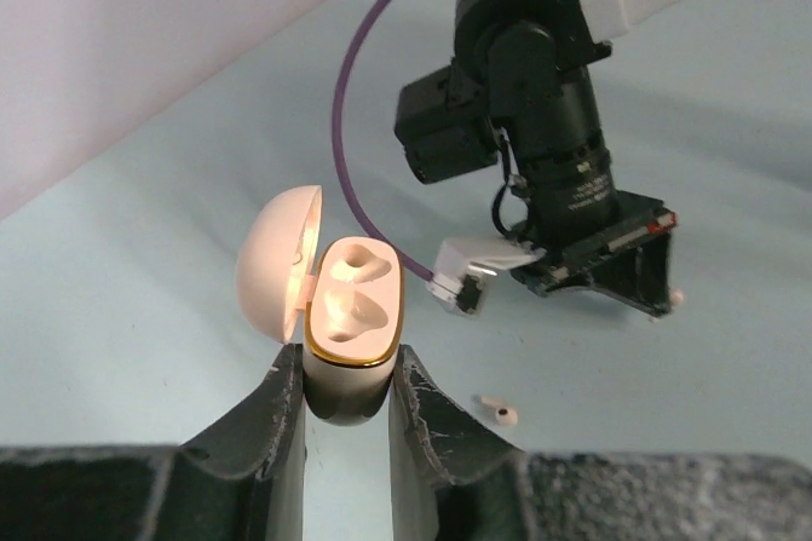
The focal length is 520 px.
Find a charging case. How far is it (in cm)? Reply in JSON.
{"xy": [347, 297], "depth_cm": 12.5}
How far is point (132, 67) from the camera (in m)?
0.567
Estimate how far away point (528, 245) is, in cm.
36.1
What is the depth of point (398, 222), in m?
0.493
